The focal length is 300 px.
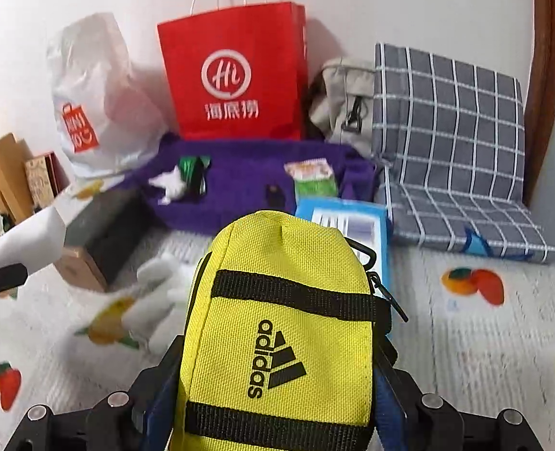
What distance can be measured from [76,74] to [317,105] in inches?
16.74

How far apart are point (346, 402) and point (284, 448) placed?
0.024 metres

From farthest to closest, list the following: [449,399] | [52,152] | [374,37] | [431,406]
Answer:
[52,152], [374,37], [449,399], [431,406]

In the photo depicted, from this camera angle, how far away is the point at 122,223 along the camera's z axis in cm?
31.7

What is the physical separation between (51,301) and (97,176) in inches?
12.98

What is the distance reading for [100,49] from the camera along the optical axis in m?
0.368

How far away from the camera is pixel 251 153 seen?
1.631 feet

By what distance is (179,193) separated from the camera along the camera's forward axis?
0.406 metres

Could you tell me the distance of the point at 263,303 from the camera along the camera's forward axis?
0.093 m

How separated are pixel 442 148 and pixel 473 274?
0.193 m

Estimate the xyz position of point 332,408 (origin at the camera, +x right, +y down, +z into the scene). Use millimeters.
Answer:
(17, 55, 76)

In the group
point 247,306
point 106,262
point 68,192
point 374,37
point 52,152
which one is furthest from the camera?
point 52,152

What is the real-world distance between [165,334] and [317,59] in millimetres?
527

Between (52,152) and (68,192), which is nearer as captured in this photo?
(68,192)

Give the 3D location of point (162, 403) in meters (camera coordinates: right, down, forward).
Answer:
(-0.033, 0.050, 0.069)

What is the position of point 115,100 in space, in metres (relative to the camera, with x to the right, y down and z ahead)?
(-0.276, -0.226, 0.427)

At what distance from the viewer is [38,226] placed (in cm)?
18.6

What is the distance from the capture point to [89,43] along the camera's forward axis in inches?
13.80

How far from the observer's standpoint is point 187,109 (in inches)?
19.41

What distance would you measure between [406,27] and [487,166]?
297mm

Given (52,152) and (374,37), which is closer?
(374,37)

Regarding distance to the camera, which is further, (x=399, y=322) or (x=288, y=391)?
(x=399, y=322)

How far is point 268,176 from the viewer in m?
0.451
